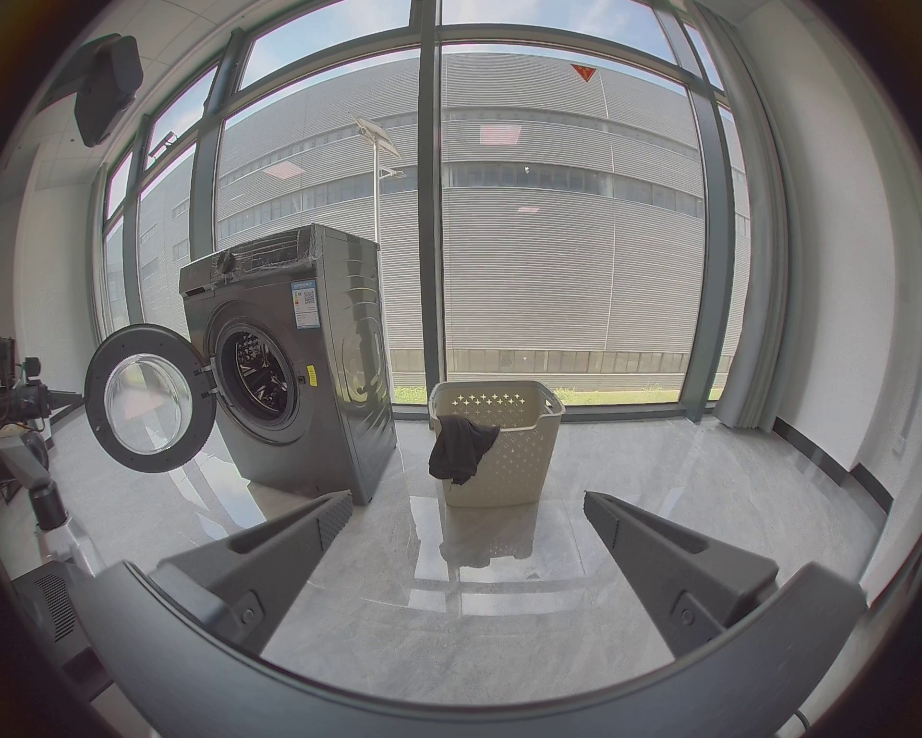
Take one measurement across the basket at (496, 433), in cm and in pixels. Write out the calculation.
Actual size ≈ 42.2 cm
Edges: (495, 381), (499, 506)
Size in pixels = √((499 - 495)² + (506 - 381)²) = 125 px
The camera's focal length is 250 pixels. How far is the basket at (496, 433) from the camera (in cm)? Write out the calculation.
Distance = focal length · actual size / size in pixels = 250 · 42.2 / 125 = 84.4 cm
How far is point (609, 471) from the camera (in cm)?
87.0
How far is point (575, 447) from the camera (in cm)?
103.7
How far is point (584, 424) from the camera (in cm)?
120.4
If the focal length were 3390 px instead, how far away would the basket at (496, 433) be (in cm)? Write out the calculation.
Distance = focal length · actual size / size in pixels = 3390 · 42.2 / 125 = 1144.5 cm
